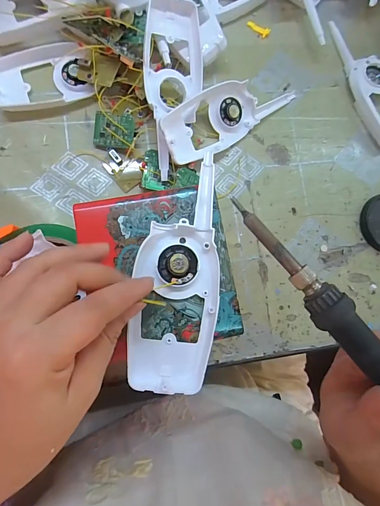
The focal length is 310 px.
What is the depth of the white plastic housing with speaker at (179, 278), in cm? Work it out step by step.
Opposite edges: (208, 151), (183, 394)
Real span ≈ 17.2 cm
Apparent span = √((208 - 183)² + (394 - 151)²) = 244 px
Depth = focal length × real span / apparent span = 310 × 17.2 / 244 = 21.9 cm
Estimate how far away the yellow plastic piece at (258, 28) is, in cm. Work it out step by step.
Opposite edges: (246, 24), (269, 34)
Real span ≈ 2.9 cm
Apparent span = √((269 - 246)² + (34 - 24)²) = 25 px
Depth = focal length × real span / apparent span = 310 × 2.9 / 25 = 36.0 cm
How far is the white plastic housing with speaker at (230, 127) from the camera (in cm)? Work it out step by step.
Opposite edges: (176, 163), (293, 91)
Real span ≈ 14.5 cm
Apparent span = √((293 - 176)² + (163 - 91)²) = 137 px
Depth = focal length × real span / apparent span = 310 × 14.5 / 137 = 32.8 cm
